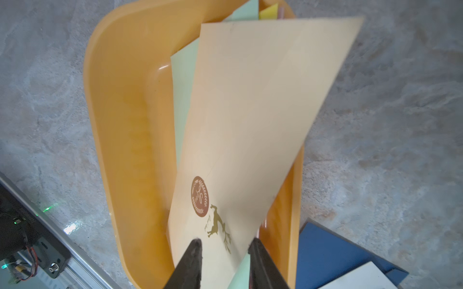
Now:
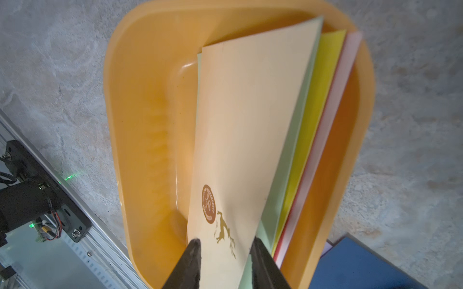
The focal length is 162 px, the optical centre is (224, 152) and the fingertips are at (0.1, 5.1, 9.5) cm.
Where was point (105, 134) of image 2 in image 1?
[83, 159]
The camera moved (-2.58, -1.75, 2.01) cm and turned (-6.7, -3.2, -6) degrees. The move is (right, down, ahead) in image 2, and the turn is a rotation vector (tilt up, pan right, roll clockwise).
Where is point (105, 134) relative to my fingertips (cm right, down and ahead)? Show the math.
Match in image 1: (83, 159)
Lens distortion: small
Without the rotation = (83, 159) rotated by (6.7, 3.2, 6) degrees = (98, 126)
Parallax in y = 126 - 134 = -8 px, too small to triangulate
Depth ≈ 22.8 cm
Right of the camera ≈ -16.7 cm
Down from the camera ≈ -2.3 cm
Offset = (right, down, depth) - fingertips = (-16.7, -2.3, 22.8) - (0.1, 5.1, 9.5) = (-16.8, -7.4, 13.3) cm
Between the fingers? no
